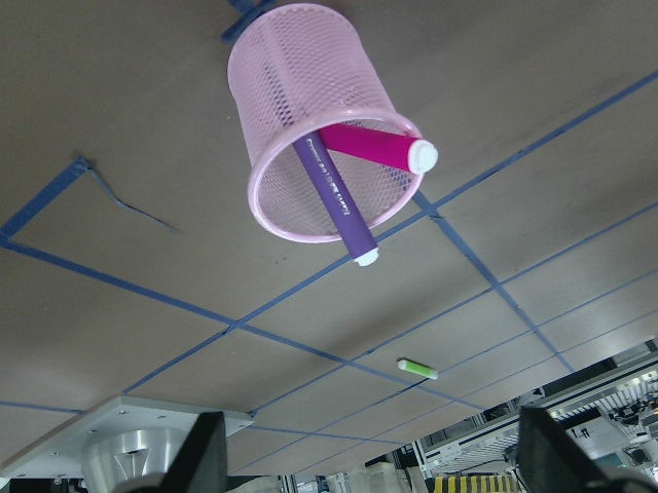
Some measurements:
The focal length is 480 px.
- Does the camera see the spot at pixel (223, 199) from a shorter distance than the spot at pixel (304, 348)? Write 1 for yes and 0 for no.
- 1
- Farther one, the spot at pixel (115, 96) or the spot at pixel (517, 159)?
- The spot at pixel (517, 159)
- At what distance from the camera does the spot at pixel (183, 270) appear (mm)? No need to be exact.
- 430 mm
